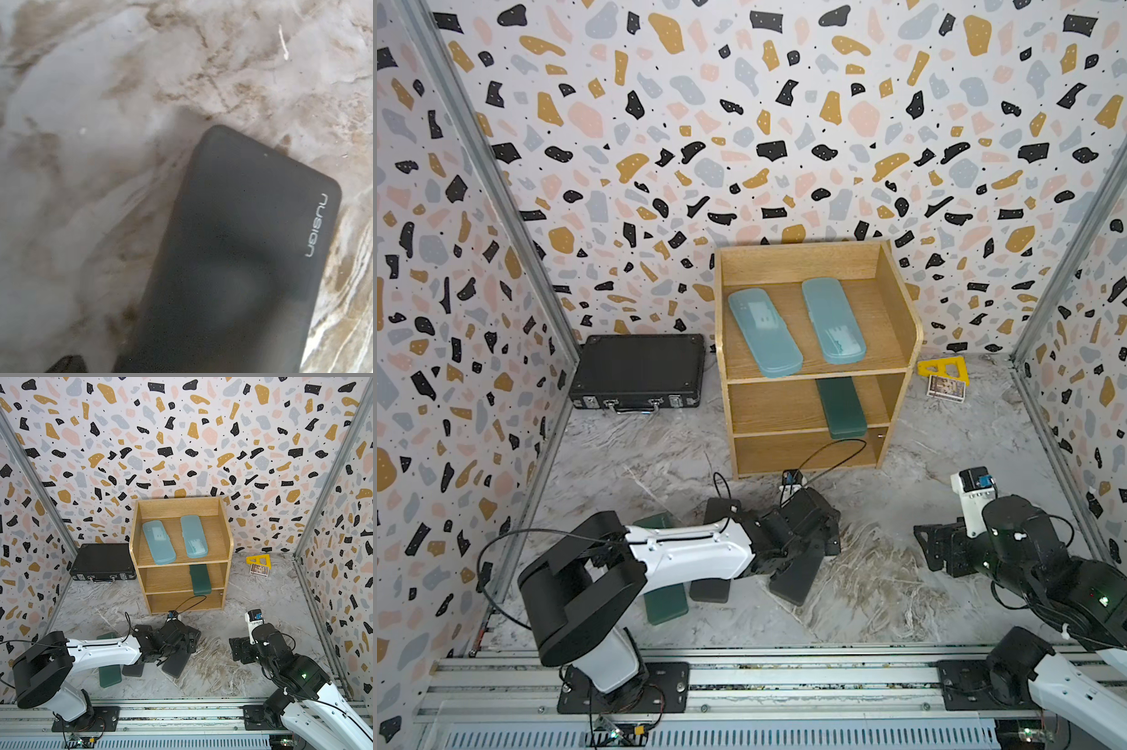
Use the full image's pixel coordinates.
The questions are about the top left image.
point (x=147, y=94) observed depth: 14.3 centimeters
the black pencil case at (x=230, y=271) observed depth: 11.6 centimeters
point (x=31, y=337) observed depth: 12.5 centimeters
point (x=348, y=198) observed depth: 15.9 centimeters
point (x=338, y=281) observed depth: 15.3 centimeters
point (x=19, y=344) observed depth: 12.4 centimeters
